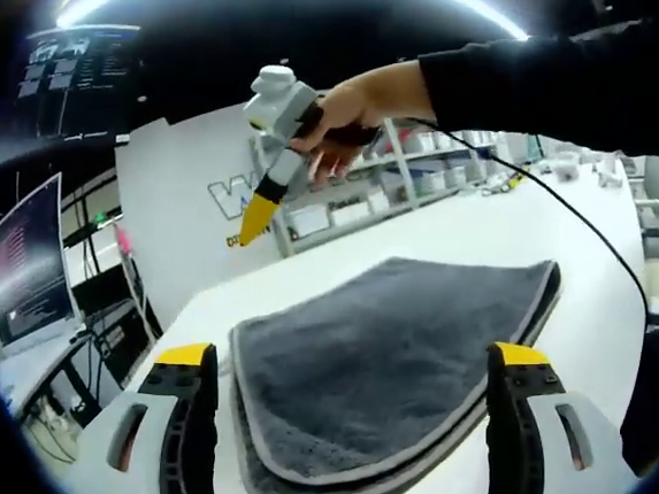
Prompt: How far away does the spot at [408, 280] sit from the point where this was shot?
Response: 0.38 meters

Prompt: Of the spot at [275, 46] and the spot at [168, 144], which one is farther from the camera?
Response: The spot at [168, 144]

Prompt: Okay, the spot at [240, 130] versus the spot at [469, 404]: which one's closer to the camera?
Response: The spot at [469, 404]

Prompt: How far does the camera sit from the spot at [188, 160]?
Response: 2.35 meters

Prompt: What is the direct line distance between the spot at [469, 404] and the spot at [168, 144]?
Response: 3.17 meters

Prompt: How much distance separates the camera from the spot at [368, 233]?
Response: 1.09 meters

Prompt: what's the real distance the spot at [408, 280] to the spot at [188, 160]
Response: 2.85 meters

